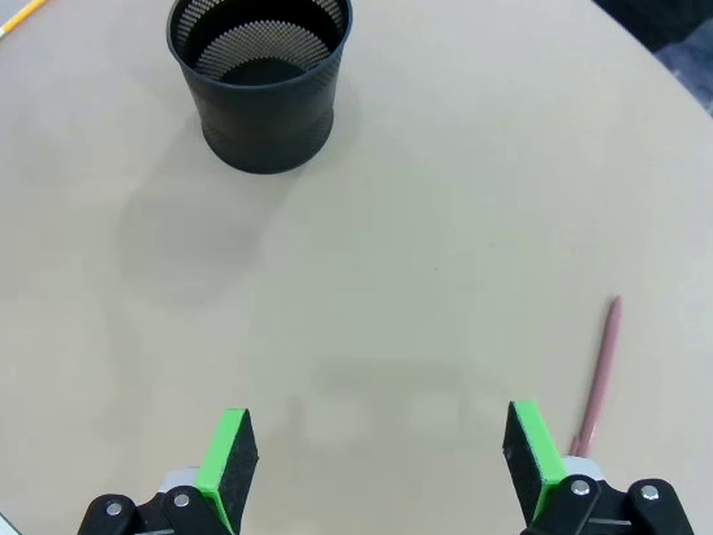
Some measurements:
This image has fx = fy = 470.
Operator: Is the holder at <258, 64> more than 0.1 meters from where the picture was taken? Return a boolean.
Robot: true
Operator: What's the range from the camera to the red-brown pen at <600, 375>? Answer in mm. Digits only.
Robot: 276
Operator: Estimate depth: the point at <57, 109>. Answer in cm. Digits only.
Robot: 26.6
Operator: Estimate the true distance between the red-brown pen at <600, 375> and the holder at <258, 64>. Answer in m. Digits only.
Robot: 0.299
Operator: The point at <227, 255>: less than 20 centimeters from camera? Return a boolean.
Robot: false
